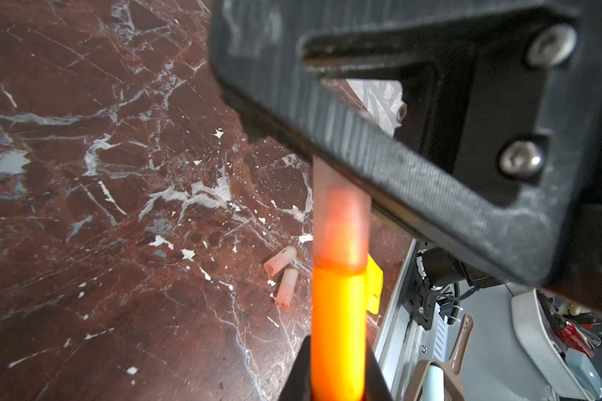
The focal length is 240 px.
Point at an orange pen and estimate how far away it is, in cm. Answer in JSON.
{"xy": [341, 214], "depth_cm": 5.9}
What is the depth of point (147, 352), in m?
0.17
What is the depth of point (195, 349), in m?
0.19
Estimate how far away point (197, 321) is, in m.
0.20
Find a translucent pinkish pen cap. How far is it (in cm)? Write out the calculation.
Position in the image: (284, 257)
Endpoints: (266, 271), (295, 248)
Size in pixels = √((295 - 266)² + (271 - 248)²) = 37 px
Physical size ≈ 3.8 cm
Distance from the camera = focal length · physical size / size in pixels = 240 · 3.8 / 37 = 24.6 cm
